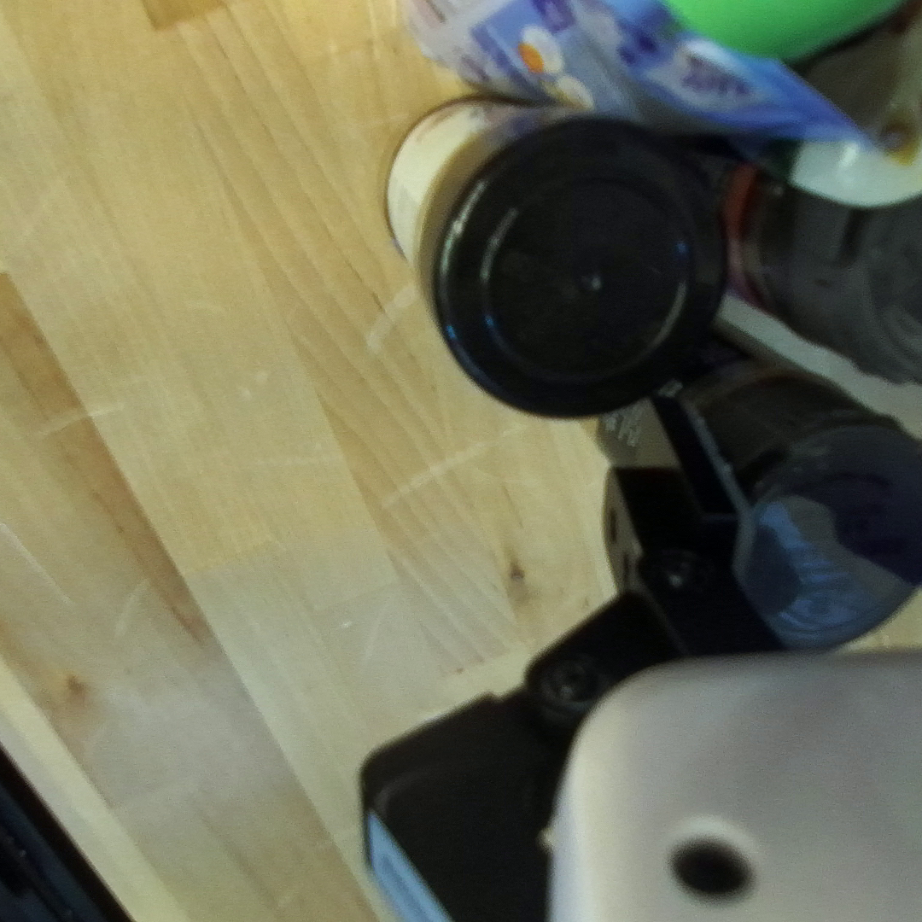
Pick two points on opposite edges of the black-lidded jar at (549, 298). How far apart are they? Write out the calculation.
Physical size ~ 4.3 cm
Endpoints: (536, 412), (571, 110)
Size in pixels = sqrt((571 - 536)**2 + (412 - 110)**2) = 304 px
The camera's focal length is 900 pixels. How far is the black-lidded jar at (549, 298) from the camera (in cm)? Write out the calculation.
Distance from the camera = focal length * physical size / size in pixels = 900 * 4.3 / 304 = 12.7 cm
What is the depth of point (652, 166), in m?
0.124
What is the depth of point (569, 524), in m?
0.271
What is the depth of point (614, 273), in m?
0.128
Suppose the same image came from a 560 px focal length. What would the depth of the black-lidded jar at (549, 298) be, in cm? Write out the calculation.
Distance from the camera = focal length * physical size / size in pixels = 560 * 4.3 / 304 = 7.9 cm
